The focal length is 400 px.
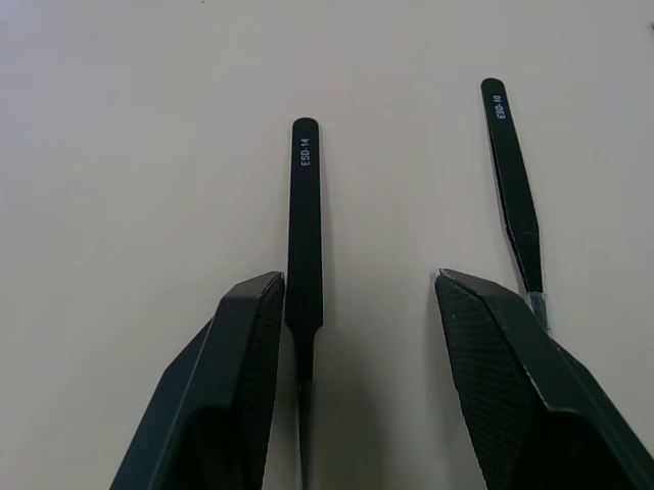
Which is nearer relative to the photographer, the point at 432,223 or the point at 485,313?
the point at 485,313

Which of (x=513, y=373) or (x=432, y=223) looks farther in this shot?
(x=432, y=223)

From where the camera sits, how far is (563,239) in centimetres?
11.3

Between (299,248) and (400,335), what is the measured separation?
0.116 ft

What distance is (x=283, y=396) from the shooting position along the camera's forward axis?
0.095 m

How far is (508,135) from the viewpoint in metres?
0.132

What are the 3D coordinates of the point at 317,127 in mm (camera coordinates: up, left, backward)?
(39, 3, -134)

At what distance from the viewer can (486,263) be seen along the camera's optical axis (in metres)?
0.110

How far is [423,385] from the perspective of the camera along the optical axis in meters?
0.096

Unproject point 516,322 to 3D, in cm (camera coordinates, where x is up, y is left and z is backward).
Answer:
(-1.3, -3.2, -6.7)

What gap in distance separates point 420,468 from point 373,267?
4.9 cm

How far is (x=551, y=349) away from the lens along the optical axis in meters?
0.063

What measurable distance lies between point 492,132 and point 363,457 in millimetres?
106

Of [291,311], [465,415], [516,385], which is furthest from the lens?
[291,311]

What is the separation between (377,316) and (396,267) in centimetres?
1.5

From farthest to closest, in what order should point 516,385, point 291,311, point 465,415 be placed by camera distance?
point 291,311, point 465,415, point 516,385

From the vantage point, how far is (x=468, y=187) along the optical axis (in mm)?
123

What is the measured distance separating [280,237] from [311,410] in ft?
0.154

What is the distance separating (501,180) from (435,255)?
3.4 cm

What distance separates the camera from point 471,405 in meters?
0.077

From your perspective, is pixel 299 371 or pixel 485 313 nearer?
pixel 485 313

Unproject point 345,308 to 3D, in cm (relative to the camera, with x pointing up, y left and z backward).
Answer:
(-1.7, -0.5, -10.5)

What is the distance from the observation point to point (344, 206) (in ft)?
0.393
